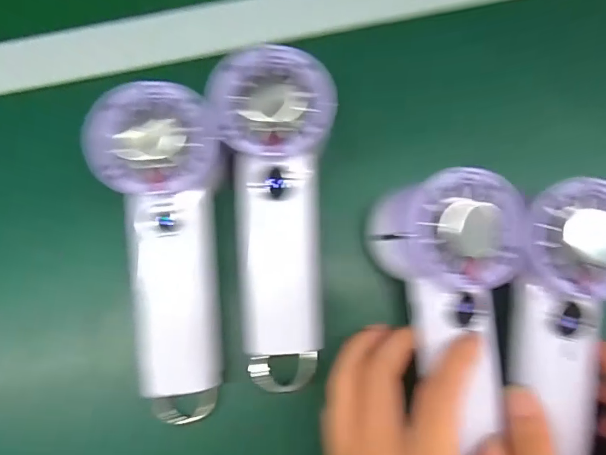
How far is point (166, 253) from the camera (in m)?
0.24
